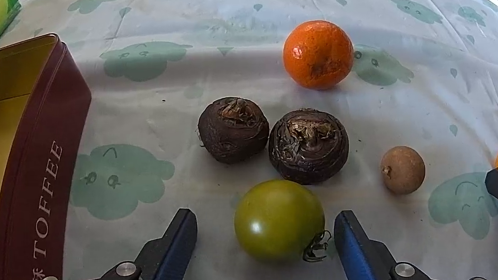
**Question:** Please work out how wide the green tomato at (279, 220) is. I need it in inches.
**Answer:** about 1.2 inches

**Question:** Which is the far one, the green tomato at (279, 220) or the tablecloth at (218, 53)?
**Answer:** the tablecloth

